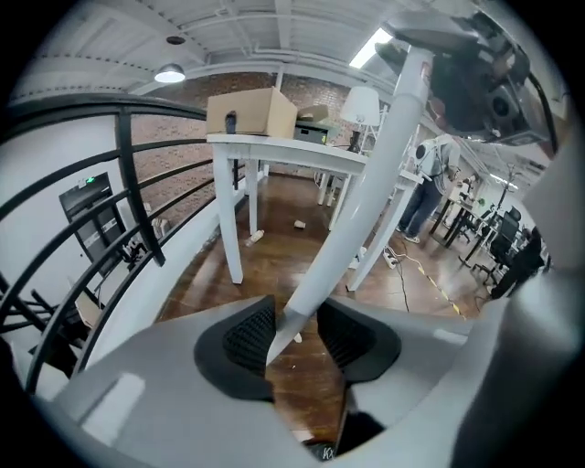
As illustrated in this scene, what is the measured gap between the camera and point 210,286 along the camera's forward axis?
0.73 metres

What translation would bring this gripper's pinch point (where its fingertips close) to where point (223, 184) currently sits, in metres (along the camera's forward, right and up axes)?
(0.348, -0.261, 0.224)

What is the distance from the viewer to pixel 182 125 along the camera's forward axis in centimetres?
241.1

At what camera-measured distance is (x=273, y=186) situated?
255.1 centimetres

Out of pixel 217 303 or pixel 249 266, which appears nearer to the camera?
pixel 217 303

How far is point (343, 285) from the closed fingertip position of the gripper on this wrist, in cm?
91.6

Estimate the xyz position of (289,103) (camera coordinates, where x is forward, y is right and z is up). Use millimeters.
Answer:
(369, -12, 431)

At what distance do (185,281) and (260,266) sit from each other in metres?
0.51

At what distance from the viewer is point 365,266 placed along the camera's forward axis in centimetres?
71.7

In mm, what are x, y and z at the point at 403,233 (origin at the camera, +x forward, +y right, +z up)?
(1730, 1638, -38)

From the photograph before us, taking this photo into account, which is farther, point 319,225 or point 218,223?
point 319,225

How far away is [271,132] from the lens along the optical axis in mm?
353

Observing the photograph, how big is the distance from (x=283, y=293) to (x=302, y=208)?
1275 millimetres

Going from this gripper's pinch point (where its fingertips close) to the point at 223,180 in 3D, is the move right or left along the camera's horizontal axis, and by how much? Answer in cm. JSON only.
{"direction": "left", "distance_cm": 25.8}

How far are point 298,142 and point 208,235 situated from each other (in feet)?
3.54

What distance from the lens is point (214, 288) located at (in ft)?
2.39

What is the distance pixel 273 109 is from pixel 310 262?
37.54 inches

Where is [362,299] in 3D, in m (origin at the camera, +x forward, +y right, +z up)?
(0.810, 0.463, -0.457)

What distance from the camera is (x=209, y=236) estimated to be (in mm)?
1105

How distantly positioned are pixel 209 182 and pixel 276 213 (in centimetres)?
79.8

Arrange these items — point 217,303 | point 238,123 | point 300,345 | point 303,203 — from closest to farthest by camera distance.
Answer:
point 238,123 < point 300,345 < point 217,303 < point 303,203

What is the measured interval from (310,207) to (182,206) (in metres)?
4.11

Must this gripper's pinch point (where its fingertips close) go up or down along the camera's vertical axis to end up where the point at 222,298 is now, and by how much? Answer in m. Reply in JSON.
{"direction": "down", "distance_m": 0.330}

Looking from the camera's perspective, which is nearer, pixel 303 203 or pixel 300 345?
pixel 300 345

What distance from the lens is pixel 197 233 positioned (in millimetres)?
950

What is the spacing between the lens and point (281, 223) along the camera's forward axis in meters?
1.45

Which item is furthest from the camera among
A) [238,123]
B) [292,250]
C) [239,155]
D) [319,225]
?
[319,225]
